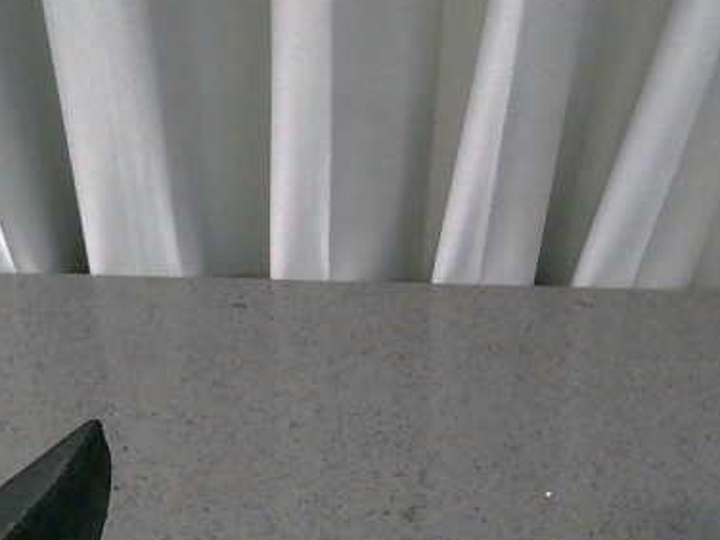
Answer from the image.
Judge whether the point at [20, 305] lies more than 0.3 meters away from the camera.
yes

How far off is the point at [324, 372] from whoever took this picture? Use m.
The point at [324, 372] sits about 0.547 meters away.

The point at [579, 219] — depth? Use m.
The point at [579, 219] sits about 0.643 meters away.

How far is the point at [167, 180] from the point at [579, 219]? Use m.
Somewhere around 0.338 meters.

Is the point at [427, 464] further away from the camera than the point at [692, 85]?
no

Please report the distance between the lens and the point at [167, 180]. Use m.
About 0.596 meters.

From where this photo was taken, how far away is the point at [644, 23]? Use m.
It's about 0.555 meters away.

